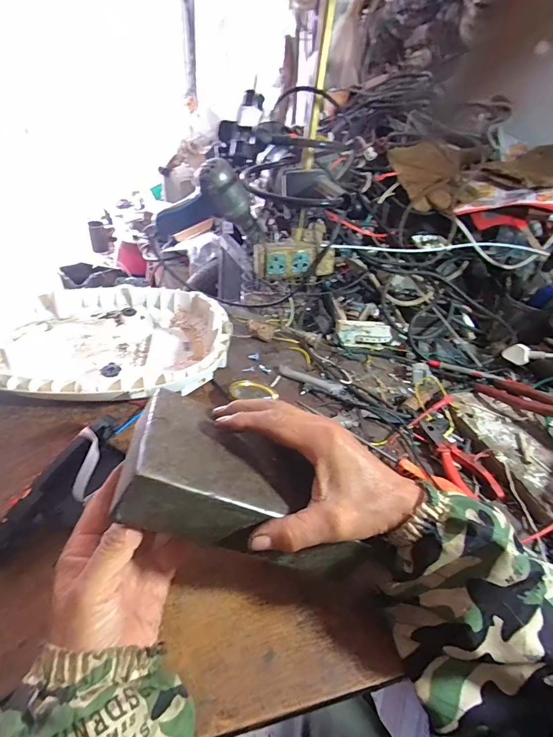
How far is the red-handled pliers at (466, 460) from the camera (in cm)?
51.1
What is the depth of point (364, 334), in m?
0.68
